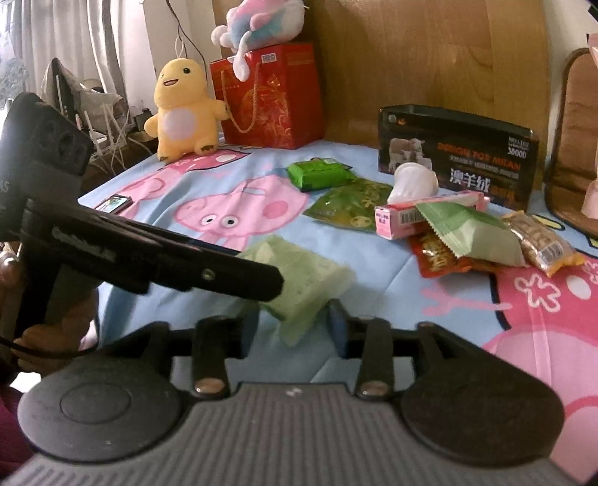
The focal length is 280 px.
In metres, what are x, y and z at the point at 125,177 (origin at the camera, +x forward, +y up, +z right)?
(0.510, 0.133, -0.353)

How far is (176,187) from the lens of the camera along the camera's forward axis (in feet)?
1.209

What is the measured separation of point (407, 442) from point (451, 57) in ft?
1.466

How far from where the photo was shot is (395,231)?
19.3cm

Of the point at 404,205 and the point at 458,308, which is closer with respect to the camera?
the point at 458,308

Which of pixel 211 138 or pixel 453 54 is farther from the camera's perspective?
pixel 211 138

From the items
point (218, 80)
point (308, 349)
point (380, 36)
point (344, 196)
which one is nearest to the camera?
point (308, 349)

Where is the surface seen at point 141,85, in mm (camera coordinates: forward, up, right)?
(743, 527, -508)

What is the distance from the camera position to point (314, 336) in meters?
0.150

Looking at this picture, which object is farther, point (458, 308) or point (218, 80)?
point (218, 80)

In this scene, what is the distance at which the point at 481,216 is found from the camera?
6.74 inches

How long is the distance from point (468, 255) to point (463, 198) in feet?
0.285

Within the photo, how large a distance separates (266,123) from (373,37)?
0.820ft

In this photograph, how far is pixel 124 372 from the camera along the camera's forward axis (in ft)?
0.178

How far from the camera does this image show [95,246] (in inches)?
3.14

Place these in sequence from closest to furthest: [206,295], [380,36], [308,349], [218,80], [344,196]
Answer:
[308,349] < [206,295] < [344,196] < [380,36] < [218,80]

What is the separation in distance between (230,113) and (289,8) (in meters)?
0.240

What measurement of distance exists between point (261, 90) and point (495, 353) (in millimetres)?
493

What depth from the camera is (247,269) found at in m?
0.121

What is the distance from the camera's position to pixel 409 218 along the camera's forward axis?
7.59 inches

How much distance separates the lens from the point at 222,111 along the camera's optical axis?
0.505 m

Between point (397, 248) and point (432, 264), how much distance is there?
3.9cm

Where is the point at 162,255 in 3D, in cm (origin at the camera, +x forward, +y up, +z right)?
(9.2, -0.5, -4.6)
